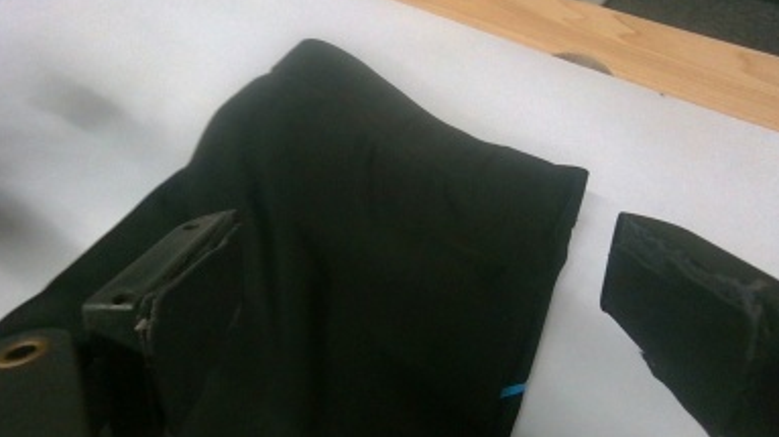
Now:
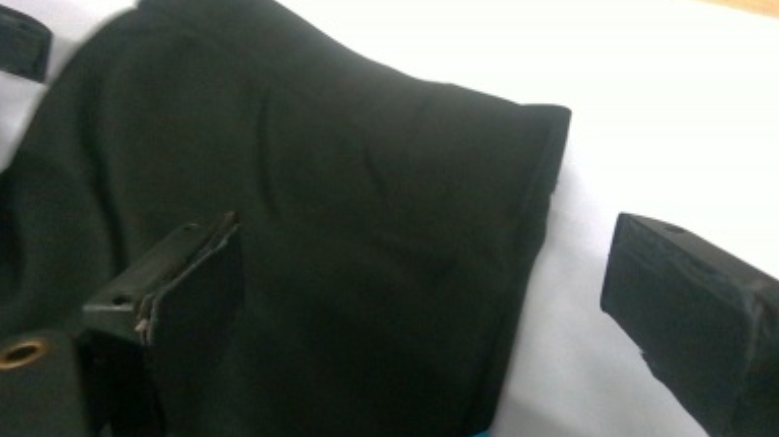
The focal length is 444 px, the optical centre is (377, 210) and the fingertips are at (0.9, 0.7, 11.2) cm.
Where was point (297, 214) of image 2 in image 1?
[392, 233]
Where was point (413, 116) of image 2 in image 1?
[478, 166]
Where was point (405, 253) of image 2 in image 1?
[470, 265]
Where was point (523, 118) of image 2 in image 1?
[555, 174]
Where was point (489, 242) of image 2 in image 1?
[529, 257]
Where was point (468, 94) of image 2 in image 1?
[518, 154]
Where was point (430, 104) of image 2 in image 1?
[490, 159]
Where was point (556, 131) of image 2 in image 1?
[577, 185]
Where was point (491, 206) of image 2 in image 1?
[532, 231]
